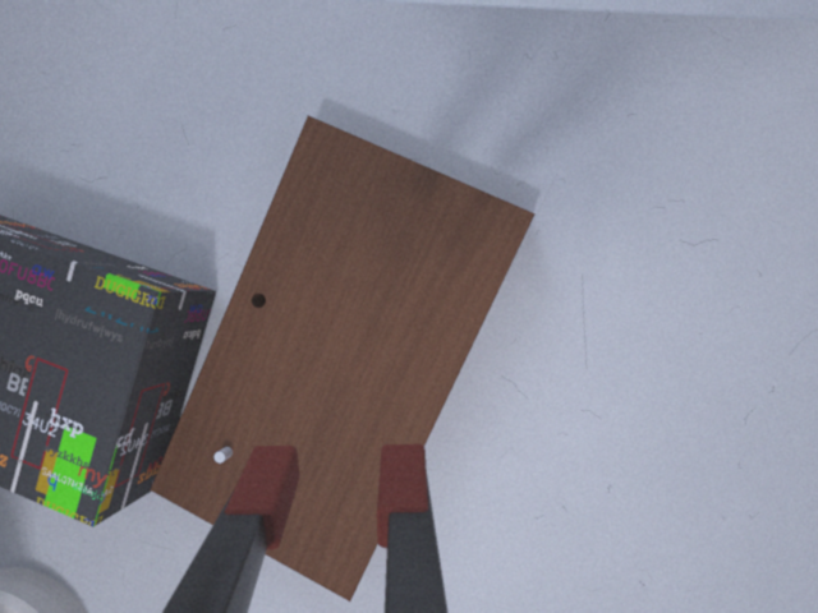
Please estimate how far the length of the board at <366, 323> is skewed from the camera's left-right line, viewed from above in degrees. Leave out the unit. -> 65
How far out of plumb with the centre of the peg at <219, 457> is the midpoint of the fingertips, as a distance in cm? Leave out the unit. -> 9
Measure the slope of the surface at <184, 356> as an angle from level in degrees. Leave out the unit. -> 90
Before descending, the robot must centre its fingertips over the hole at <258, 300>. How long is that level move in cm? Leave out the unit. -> 7
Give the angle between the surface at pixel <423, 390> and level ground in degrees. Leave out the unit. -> 0
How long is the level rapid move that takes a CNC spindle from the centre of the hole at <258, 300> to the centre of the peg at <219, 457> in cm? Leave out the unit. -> 7
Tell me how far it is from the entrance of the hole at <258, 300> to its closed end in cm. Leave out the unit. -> 1
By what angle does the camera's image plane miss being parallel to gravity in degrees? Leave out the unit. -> 81
